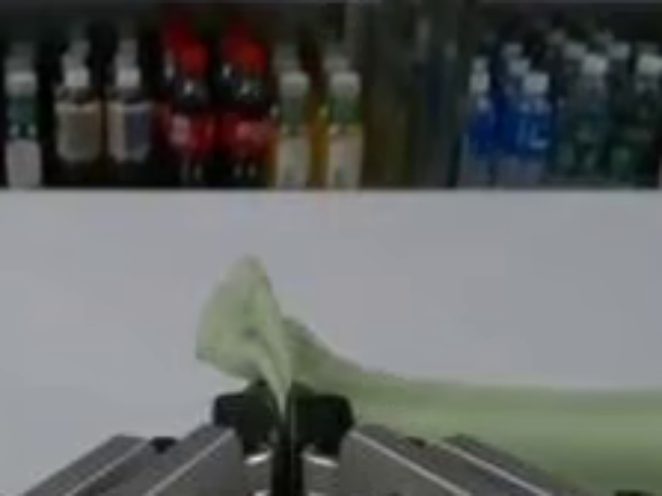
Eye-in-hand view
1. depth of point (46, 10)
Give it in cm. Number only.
136
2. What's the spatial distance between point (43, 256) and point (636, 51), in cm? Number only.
121
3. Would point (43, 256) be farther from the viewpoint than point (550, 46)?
No
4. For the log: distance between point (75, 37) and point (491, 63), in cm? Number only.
59
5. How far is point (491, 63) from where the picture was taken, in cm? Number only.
140
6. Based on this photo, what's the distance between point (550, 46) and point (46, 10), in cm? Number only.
73
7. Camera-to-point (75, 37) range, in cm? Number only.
131
